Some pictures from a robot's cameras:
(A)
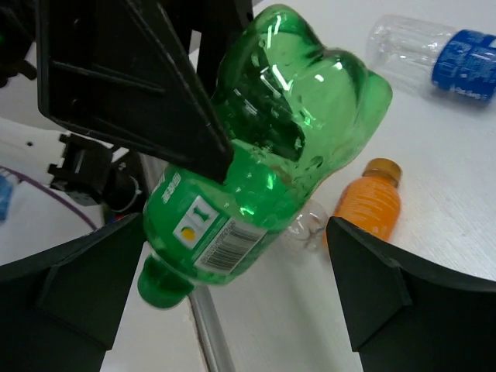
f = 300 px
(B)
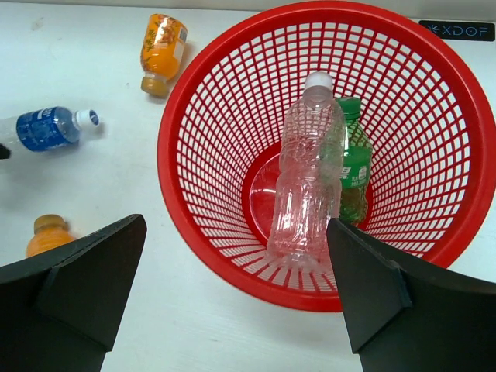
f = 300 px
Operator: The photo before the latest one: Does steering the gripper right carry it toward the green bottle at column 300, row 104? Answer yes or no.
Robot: Yes
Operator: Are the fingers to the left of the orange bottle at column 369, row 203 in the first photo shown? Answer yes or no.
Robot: Yes
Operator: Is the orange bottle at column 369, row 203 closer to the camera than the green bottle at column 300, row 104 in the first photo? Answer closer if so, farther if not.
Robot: farther
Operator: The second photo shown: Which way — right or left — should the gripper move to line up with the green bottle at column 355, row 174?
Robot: right
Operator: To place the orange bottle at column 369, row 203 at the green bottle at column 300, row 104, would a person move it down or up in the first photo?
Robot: up
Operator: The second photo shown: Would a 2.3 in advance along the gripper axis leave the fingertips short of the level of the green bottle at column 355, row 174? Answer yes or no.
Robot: Yes
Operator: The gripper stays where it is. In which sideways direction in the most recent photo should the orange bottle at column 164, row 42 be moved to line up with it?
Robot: right
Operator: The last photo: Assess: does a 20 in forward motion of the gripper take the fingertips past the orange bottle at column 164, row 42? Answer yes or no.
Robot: Yes
